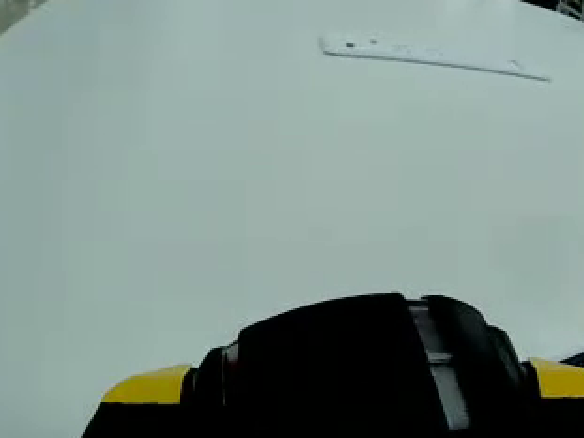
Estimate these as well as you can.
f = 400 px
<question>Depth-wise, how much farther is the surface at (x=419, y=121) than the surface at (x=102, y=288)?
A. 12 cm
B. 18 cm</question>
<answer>A. 12 cm</answer>
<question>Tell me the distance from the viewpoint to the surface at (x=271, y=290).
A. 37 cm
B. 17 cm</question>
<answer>B. 17 cm</answer>
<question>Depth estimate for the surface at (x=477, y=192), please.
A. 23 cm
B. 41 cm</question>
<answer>A. 23 cm</answer>
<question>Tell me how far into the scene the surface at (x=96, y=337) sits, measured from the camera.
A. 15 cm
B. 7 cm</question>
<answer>A. 15 cm</answer>
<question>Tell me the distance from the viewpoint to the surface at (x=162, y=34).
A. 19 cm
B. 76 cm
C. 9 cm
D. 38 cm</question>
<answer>D. 38 cm</answer>
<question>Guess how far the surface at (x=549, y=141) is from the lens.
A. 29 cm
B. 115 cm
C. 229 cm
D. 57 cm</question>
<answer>A. 29 cm</answer>
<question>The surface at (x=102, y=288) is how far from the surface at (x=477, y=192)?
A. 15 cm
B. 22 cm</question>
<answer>B. 22 cm</answer>
